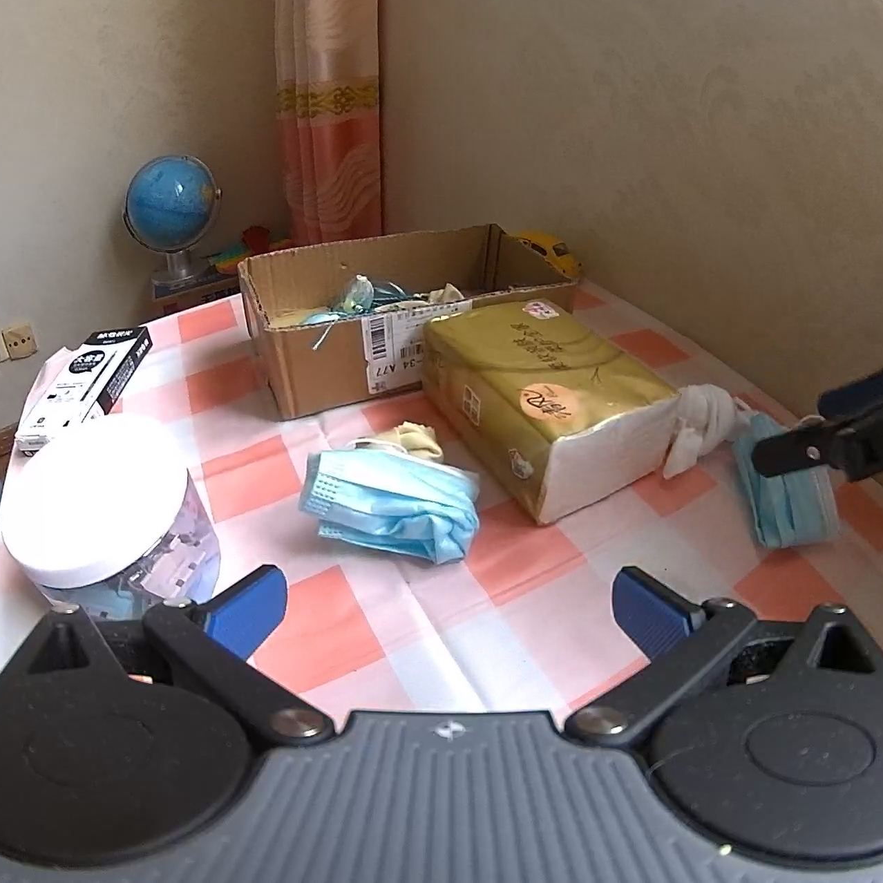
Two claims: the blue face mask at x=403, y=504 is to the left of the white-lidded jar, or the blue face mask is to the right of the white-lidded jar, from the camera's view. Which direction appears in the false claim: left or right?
left
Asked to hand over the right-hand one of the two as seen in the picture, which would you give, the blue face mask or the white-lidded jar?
the blue face mask
